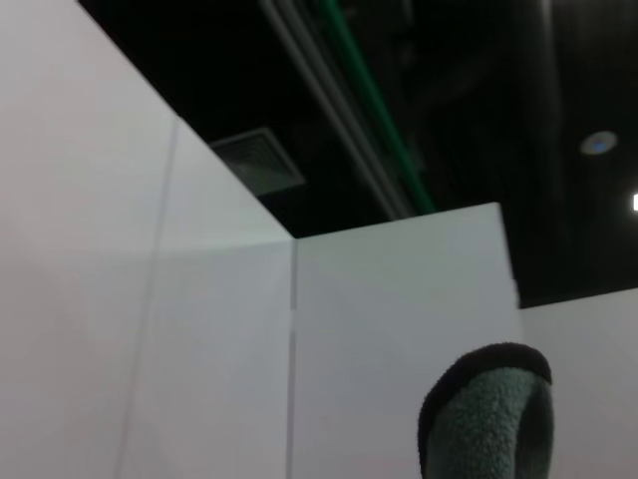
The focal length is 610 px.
farther item, point 573,460 vs point 45,109: Point 573,460
deeper of point 87,141 and point 577,52: Point 577,52
shallower of point 258,151 and point 543,186: Point 258,151
real distance point 573,460 to point 87,141: 1.26 meters
distance from point 577,52 to point 543,186: 1.04 meters
